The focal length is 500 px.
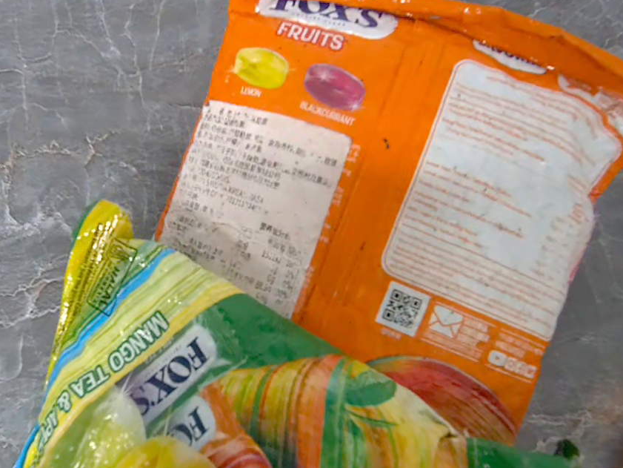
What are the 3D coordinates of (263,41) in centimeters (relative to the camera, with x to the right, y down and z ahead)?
(-1.7, -5.5, 16.2)

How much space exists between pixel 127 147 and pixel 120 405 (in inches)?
3.72

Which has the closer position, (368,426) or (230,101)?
(368,426)

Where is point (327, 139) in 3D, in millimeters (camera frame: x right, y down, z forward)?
(3, -25, 153)

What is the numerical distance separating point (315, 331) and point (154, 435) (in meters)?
0.053

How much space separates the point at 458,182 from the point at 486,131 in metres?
0.015

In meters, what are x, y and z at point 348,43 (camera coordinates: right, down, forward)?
(0.009, -0.052, 0.160)

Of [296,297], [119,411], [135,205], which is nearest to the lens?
[119,411]

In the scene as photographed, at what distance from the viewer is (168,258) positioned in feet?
0.455

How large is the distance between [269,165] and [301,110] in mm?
18

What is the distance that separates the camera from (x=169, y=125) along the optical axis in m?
0.183

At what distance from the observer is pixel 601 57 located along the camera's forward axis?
6.52 inches

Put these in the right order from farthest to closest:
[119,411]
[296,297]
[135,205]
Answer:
[135,205], [296,297], [119,411]

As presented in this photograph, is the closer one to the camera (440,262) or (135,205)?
(440,262)

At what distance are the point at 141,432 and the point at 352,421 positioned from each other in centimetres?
5.3

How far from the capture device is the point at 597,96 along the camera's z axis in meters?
0.165

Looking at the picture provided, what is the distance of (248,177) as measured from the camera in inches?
5.96

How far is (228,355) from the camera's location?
12.6cm

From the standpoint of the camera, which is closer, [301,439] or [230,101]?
[301,439]

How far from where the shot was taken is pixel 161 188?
0.178m

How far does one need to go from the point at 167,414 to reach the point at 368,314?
6.2 cm

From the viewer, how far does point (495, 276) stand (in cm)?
15.3

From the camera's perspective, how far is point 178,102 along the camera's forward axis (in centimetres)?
18.5
